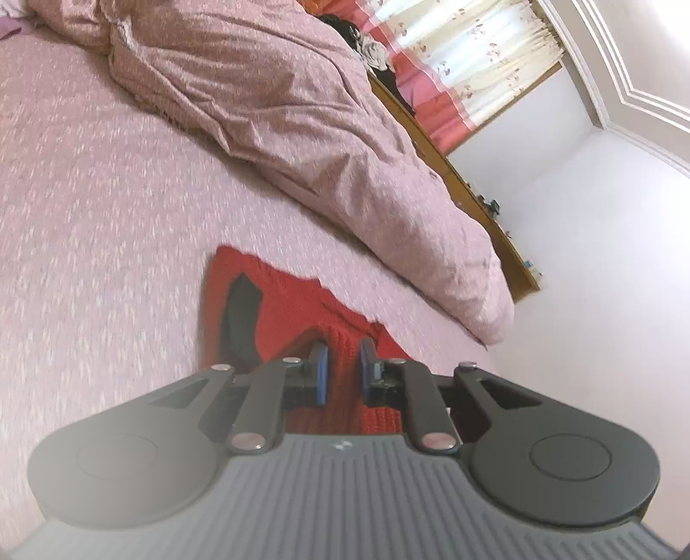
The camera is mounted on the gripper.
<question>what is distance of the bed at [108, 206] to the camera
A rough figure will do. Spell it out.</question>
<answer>twenty-seven centimetres</answer>
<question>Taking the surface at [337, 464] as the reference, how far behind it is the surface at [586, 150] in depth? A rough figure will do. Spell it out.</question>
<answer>two hundred thirty-three centimetres</answer>
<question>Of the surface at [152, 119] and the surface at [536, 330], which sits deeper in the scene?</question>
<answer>the surface at [536, 330]</answer>
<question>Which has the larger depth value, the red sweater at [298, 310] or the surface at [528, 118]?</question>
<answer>the surface at [528, 118]</answer>
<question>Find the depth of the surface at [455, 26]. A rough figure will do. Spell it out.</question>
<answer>two hundred one centimetres</answer>
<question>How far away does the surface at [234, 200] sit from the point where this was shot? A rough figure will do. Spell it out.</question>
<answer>forty-six centimetres</answer>
